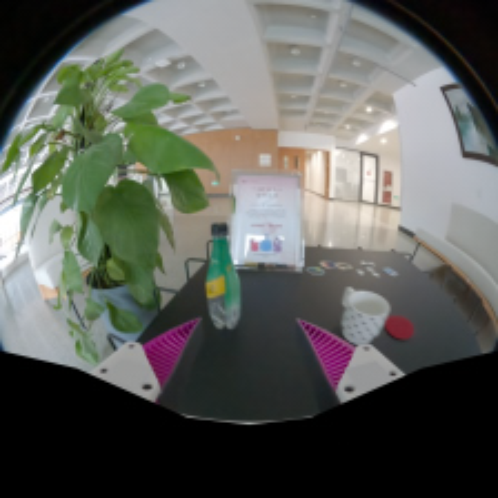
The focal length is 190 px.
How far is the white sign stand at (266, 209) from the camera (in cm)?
64.0
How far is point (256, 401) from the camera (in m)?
0.213
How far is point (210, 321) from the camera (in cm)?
39.2
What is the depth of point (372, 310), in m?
0.328
